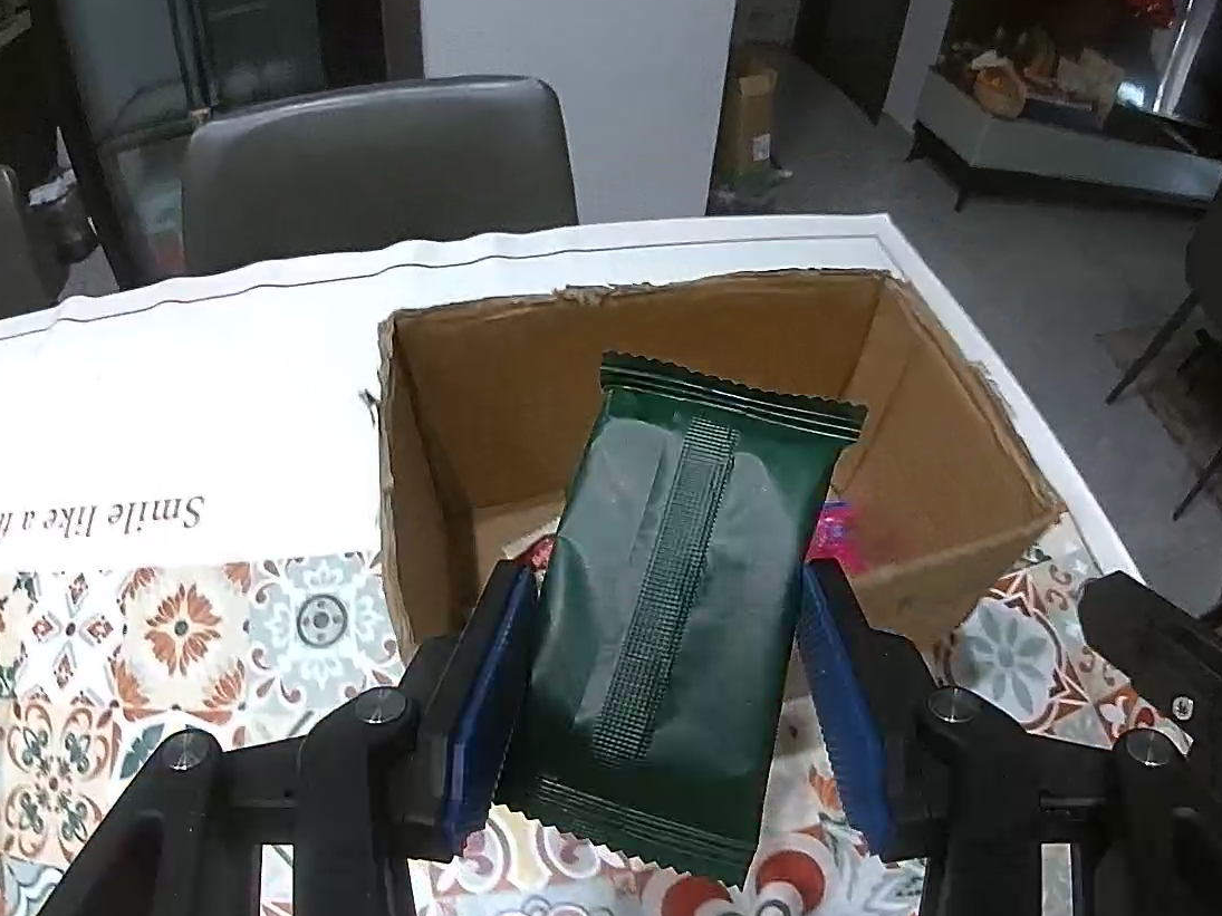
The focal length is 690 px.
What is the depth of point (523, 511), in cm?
36.2
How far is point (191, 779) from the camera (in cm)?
5.8
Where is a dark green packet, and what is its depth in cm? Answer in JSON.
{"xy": [645, 734], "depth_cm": 10.0}
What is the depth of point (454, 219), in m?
0.575
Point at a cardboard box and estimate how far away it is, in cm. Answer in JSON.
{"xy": [490, 392], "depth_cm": 29.9}
